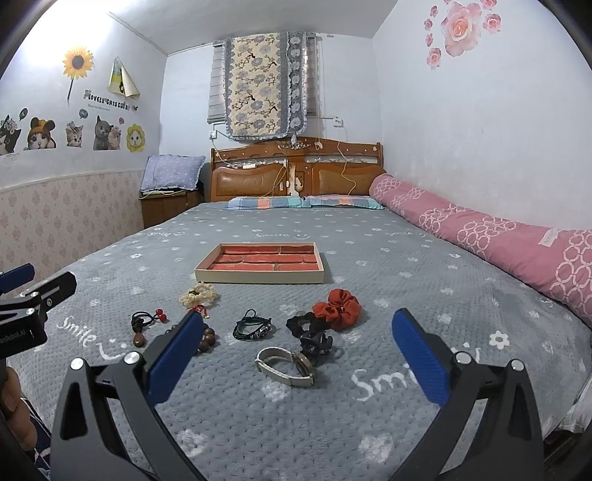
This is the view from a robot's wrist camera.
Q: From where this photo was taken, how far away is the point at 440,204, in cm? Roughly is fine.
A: 114 centimetres
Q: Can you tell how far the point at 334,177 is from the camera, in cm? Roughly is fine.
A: 213 centimetres
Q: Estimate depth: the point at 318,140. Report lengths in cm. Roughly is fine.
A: 216 centimetres
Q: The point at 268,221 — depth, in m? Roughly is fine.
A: 1.32 metres
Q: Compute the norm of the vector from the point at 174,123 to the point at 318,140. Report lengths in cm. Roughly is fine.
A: 168 centimetres
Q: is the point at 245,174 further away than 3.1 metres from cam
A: no
